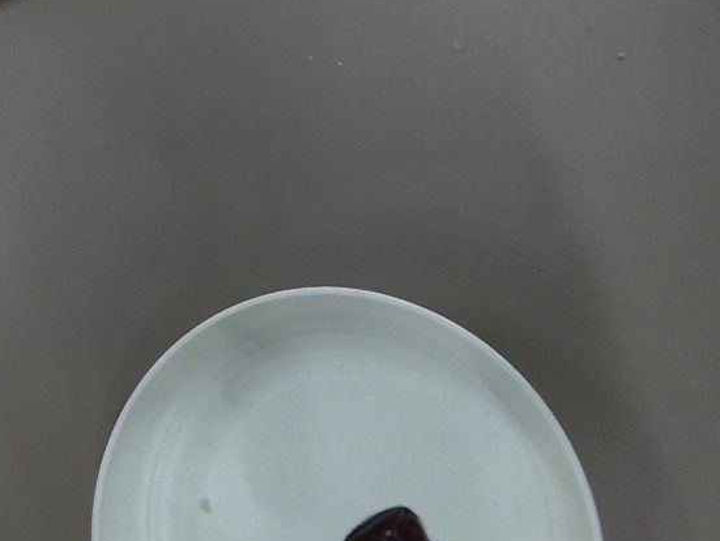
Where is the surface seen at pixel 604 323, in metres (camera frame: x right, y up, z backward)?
(0.098, -0.021, -0.245)

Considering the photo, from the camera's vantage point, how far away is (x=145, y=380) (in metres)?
0.256

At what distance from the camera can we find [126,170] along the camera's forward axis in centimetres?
29.5

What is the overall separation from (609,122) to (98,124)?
0.786ft

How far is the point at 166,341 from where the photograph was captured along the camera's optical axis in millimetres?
283

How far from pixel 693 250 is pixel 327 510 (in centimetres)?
18.3

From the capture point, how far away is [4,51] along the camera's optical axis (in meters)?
0.315

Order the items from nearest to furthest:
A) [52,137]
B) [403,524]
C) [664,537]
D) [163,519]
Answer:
1. [403,524]
2. [664,537]
3. [163,519]
4. [52,137]

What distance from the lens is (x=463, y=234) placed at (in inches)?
10.22

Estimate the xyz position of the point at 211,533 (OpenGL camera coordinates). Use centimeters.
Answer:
(-6.6, -11.6, -26.6)

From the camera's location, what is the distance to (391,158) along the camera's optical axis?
269 millimetres

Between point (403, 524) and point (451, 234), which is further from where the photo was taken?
point (451, 234)

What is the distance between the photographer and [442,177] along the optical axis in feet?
0.864

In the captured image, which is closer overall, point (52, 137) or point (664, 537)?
point (664, 537)

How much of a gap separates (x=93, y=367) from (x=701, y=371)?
0.266m

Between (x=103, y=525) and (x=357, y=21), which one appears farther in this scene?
(x=357, y=21)

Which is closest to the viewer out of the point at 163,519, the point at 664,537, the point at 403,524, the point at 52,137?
the point at 403,524

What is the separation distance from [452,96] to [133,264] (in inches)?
6.65

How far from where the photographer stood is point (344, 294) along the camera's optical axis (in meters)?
0.241

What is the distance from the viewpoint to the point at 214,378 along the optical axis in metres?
0.266

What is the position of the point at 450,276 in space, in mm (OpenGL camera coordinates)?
(38, -2, -259)

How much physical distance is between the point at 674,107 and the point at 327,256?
0.512 feet

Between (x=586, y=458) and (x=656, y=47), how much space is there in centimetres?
16.9
